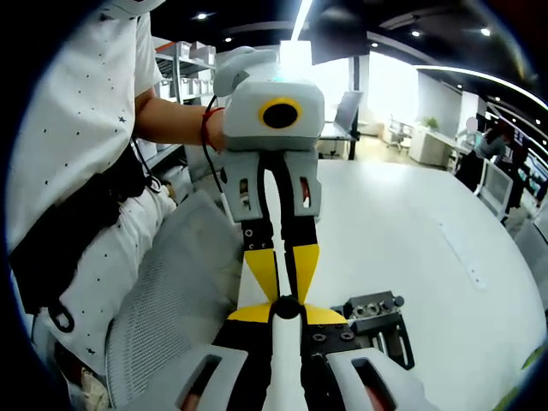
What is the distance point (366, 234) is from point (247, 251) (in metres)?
0.381

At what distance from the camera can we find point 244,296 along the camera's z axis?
30.7cm

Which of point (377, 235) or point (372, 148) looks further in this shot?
point (372, 148)

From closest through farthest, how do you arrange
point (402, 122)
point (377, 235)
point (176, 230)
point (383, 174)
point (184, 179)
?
1. point (176, 230)
2. point (377, 235)
3. point (383, 174)
4. point (184, 179)
5. point (402, 122)

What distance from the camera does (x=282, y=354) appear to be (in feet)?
0.736

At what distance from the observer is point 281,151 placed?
148 millimetres

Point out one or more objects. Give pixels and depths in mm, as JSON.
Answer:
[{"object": "small dark rubber stopper", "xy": [287, 306], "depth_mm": 117}]

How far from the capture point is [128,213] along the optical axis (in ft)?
0.495

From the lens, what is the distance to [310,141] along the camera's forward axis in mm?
137

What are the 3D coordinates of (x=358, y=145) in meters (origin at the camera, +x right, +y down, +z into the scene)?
(1.615, -1.567, 3.455)

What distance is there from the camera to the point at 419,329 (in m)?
0.220

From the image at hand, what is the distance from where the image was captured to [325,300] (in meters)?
0.299

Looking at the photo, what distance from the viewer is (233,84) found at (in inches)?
3.96

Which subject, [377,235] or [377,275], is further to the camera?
[377,235]

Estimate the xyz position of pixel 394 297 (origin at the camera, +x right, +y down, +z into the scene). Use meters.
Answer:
(0.187, 0.134, 0.245)

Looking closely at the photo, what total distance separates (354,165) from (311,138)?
718 mm

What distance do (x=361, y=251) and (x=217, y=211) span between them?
328mm

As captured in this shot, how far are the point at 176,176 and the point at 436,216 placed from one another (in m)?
2.198
